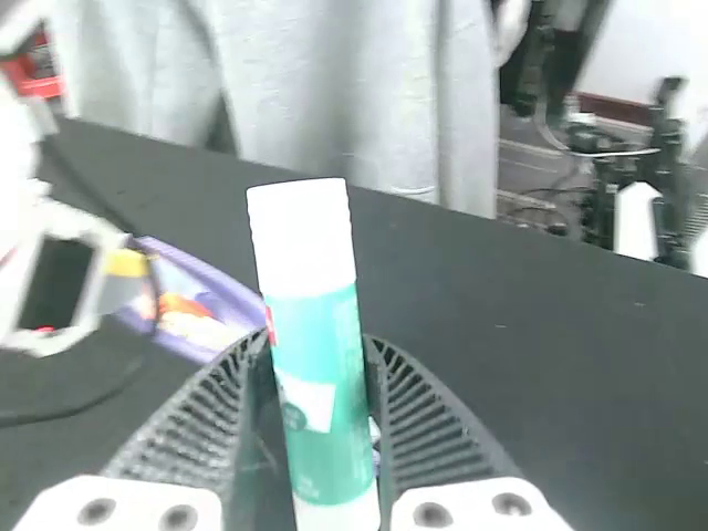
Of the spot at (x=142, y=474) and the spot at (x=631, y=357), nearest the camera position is the spot at (x=142, y=474).
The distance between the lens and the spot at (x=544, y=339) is 41.7 cm.
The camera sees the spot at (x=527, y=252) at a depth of 46.2 cm.
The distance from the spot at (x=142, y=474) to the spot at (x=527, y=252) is 42.7 cm.
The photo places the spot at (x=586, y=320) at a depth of 42.5 cm.
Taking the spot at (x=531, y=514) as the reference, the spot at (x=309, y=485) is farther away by 5.0 cm.
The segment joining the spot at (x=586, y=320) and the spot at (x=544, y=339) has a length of 4.2 cm.
